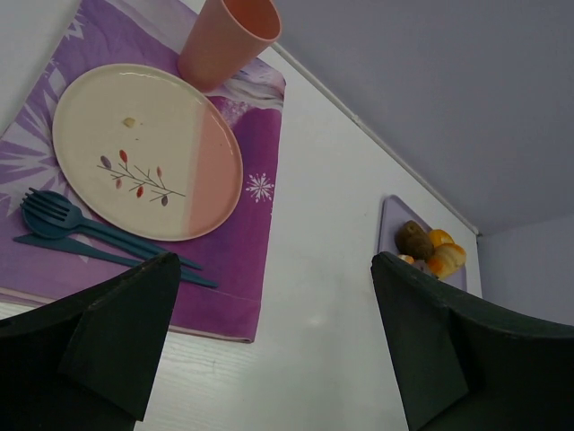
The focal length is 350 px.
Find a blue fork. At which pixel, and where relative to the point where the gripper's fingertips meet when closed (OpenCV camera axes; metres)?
[45, 215], offset (-0.201, -0.020, 0.144)

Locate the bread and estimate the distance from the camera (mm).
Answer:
[447,259], 597 mm

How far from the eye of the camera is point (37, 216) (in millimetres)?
290

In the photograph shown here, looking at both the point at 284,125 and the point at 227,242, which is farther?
the point at 284,125

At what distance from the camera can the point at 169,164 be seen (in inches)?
15.36

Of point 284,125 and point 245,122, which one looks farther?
point 284,125

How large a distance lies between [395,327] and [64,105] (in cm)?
35.7

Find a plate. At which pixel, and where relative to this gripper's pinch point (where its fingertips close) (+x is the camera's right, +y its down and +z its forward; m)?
[148,148], offset (-0.147, -0.094, 0.229)

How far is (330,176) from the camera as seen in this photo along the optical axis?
0.60m

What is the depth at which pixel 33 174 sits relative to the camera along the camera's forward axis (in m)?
0.30

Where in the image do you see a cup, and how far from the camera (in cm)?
(229, 40), 38.0 cm

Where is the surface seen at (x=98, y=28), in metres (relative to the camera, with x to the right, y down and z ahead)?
(-0.212, -0.213, 0.384)

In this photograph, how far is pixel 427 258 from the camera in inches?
24.24

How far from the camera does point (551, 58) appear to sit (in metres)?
0.57

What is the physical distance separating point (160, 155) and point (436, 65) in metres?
0.51

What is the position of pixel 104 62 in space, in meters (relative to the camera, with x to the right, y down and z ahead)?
(-0.200, -0.171, 0.376)

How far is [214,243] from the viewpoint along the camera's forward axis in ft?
1.31

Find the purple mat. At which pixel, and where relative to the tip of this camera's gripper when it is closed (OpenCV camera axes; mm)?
[256, 260], offset (-35, 33, 280)

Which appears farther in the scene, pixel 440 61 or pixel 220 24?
pixel 440 61

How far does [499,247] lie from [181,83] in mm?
906

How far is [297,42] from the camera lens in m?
0.63

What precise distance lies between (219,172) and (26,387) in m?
0.38
